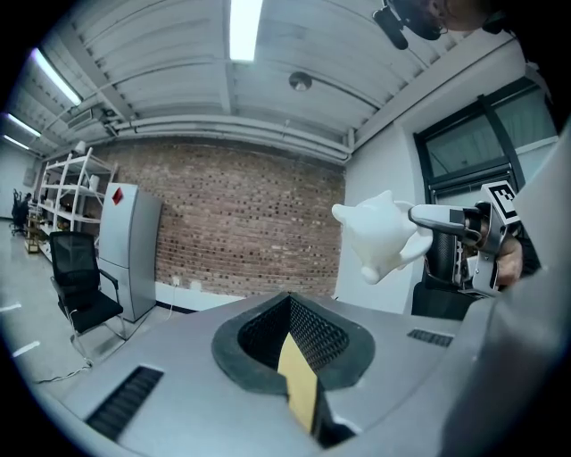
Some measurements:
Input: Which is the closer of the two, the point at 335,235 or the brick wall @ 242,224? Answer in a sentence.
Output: The nearer one is the brick wall @ 242,224.
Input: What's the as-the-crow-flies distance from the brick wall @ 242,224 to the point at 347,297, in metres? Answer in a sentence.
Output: The distance is about 1.67 metres.
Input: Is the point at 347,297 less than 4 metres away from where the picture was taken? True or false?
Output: True.
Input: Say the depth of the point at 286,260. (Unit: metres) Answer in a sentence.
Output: The point at 286,260 sits about 1.71 metres away.
